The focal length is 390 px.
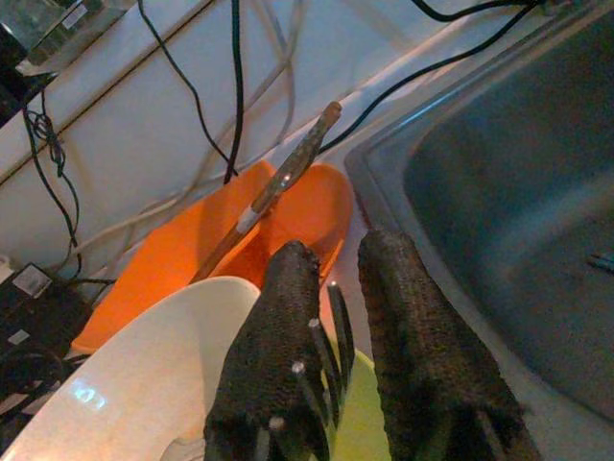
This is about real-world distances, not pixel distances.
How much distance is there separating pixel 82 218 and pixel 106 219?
33mm

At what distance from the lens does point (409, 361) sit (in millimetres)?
62

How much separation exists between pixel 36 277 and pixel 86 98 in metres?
0.253

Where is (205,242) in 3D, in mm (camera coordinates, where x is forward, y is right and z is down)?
(373, -101, 11)

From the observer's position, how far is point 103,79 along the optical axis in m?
0.414

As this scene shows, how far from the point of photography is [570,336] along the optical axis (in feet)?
1.053

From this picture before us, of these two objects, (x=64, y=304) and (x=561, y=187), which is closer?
(x=561, y=187)

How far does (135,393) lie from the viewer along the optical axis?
7.71 inches

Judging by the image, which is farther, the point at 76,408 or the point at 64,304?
the point at 64,304

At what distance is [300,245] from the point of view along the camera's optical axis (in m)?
0.096

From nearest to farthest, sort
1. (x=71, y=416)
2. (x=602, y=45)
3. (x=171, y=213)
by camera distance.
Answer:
(x=71, y=416) < (x=602, y=45) < (x=171, y=213)

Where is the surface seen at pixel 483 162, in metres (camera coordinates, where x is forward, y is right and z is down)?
(0.374, 0.169, -0.067)

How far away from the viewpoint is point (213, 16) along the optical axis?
1.294 ft

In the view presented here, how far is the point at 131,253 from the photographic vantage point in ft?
1.731

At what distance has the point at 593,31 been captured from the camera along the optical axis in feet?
1.118

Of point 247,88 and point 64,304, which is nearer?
point 247,88

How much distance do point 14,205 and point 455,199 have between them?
0.543 meters

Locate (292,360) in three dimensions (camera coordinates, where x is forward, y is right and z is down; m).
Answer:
(0.060, -0.003, 0.020)

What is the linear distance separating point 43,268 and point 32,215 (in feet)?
0.278

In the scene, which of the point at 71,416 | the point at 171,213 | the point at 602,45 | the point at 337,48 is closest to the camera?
the point at 71,416

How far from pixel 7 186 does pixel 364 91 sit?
0.463 metres

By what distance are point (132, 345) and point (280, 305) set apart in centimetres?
16.4

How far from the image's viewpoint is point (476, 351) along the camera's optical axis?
0.061 meters
